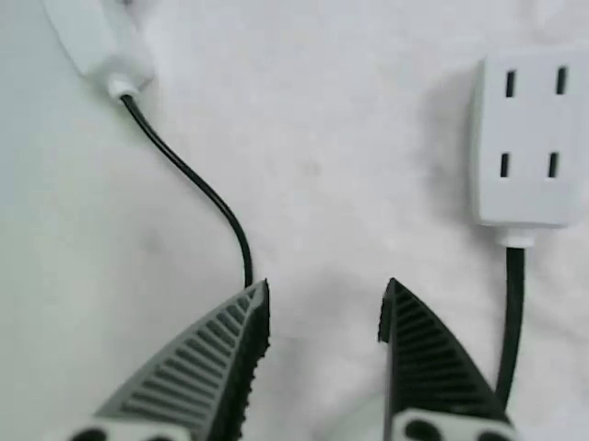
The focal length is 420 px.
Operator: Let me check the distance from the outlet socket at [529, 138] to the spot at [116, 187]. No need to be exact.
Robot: 0.15 metres.
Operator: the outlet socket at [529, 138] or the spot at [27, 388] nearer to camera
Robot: The outlet socket at [529, 138].
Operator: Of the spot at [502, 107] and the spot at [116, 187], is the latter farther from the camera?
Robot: Yes.
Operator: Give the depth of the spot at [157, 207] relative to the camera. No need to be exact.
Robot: 0.17 metres.
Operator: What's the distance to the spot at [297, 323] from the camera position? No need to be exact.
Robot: 0.17 metres.
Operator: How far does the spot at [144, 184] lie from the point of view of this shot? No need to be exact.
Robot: 0.17 metres.
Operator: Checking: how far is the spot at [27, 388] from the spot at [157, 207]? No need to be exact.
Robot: 0.13 metres.
